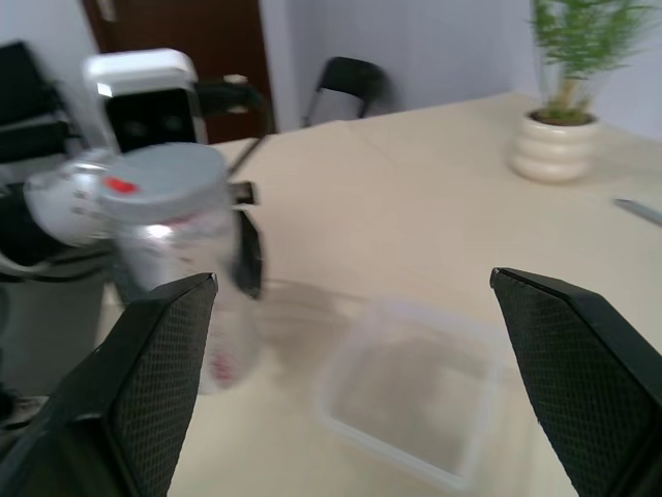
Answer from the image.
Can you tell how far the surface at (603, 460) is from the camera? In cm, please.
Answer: approx. 6.3 cm
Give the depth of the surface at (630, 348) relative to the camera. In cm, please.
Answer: approx. 6.3 cm
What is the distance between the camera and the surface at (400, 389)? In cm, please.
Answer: approx. 30.2 cm
